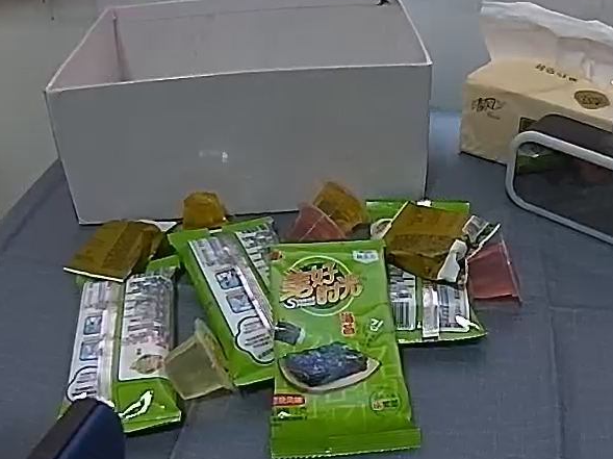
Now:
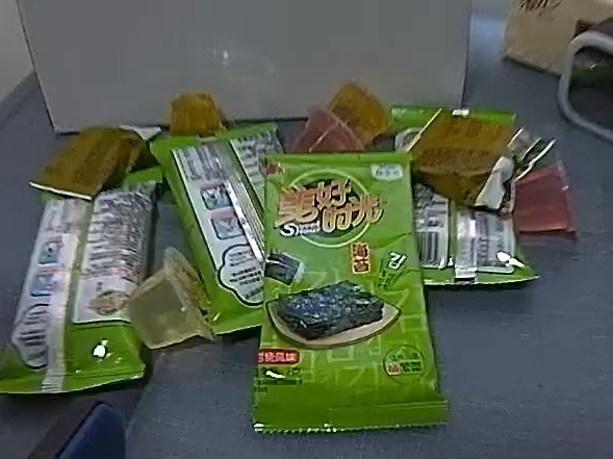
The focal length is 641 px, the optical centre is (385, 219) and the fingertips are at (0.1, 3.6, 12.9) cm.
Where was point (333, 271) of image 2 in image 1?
[327, 334]
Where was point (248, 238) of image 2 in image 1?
[257, 311]
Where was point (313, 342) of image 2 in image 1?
[314, 388]
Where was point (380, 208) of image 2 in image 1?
[361, 284]
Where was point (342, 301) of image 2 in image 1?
[335, 357]
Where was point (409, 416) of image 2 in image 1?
[391, 442]
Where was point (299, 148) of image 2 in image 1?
[292, 237]
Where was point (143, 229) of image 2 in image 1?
[168, 305]
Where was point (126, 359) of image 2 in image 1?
[166, 408]
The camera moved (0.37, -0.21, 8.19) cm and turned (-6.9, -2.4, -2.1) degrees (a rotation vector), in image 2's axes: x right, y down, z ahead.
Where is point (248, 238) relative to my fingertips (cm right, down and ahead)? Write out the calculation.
In image 1: (257, 311)
Lens distortion: small
Corrected for the turn = (257, 311) rotated by (6.9, 2.4, 2.1) degrees = (284, 229)
Disparity in x = 284 - 248 = 36 px
Pixels from centre = 284 - 385 = -101 px
Depth = (focal length × move right - pixels from centre × move ahead) / disparity = (641 × 0.37 - (-101) × 8.19) / 36 = (237.17 - (-827.19)) / 36 = 1064.36 / 36 = 29.6 cm
Right of the camera = (x - centre x) × depth / focal length = (248 - 385) × 29.6 / 641 = -6.3 cm
Down from the camera = (y - centre y) × depth / focal length = (238 - 219) × 29.6 / 641 = 0.9 cm
From the fingertips = (right, down, depth) - fingertips = (-6.3, 0.9, 29.6) - (0.1, 3.6, 12.9) = (-6.4, -2.7, 16.7) cm
Would closing now pinch that exact spot? no
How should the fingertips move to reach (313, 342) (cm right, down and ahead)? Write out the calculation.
In image 1: (314, 388)
Lens distortion: too large to triangulate
Depth ≈ 25.5 cm
Right of the camera = (x - centre x) × depth / focal length = (313 - 385) × 25.5 / 641 = -2.9 cm
Down from the camera = (y - centre y) × depth / focal length = (342 - 219) × 25.5 / 641 = 4.9 cm
From the fingertips = (right, down, depth) - fingertips = (-2.9, 4.9, 25.5) - (0.1, 3.6, 12.9) = (-3.0, 1.3, 12.6) cm
Would closing now pinch that exact spot? no
